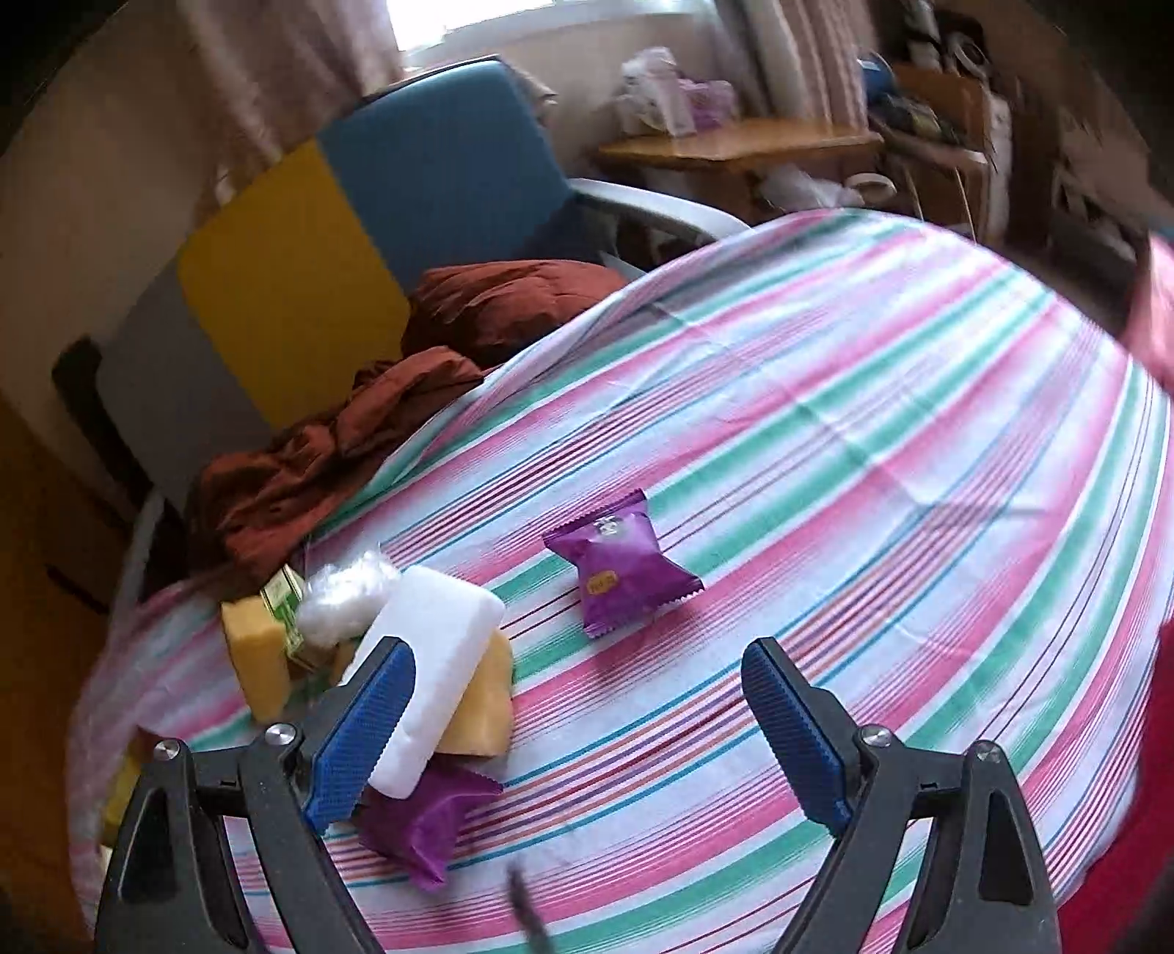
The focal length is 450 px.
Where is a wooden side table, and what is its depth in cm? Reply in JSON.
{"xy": [742, 144], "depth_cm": 60.4}
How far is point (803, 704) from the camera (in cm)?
8.0
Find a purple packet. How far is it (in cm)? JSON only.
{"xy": [624, 569], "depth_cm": 20.0}
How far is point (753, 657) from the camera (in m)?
0.106
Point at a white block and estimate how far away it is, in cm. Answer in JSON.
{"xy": [434, 652], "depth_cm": 16.8}
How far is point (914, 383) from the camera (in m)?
0.231
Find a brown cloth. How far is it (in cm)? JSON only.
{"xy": [330, 456], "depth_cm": 32.4}
